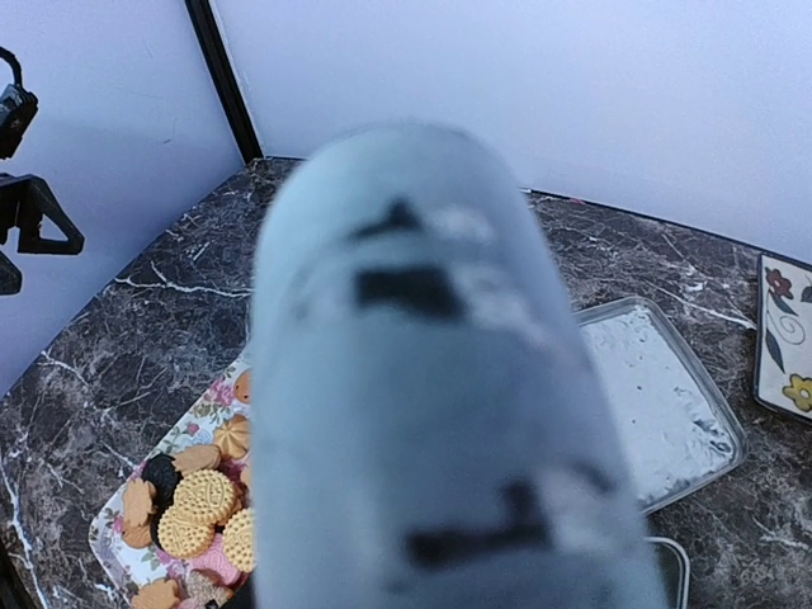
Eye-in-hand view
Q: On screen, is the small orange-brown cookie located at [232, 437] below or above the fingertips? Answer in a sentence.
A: The small orange-brown cookie located at [232, 437] appears above the fingertips in the frame.
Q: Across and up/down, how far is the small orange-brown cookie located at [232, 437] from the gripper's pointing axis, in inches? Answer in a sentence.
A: It's 5.4 in to the left and 6.2 in down in the gripper's frame.
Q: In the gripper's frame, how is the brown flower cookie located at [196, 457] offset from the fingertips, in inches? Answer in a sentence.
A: Move 6.4 in to the left, 6.3 in down and 6.6 in forward.
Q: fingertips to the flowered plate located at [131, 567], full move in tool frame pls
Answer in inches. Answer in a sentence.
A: The gripper should go 8.6 in to the left, 8.8 in down and 3.4 in forward.
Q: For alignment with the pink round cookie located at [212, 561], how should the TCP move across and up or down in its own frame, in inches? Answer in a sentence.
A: Move the gripper 5.2 in to the left and 7.5 in down.
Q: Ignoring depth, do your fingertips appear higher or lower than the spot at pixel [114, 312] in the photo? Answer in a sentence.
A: The fingertips are lower in the photo.
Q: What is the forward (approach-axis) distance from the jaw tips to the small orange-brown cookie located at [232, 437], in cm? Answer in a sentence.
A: The forward offset of the small orange-brown cookie located at [232, 437] from the gripper's fingertips along the gripper's pointing direction is 19.3 cm.
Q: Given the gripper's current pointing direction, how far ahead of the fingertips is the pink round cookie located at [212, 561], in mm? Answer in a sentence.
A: The gripper's remaining advance to be level with the pink round cookie located at [212, 561] is 91 mm.
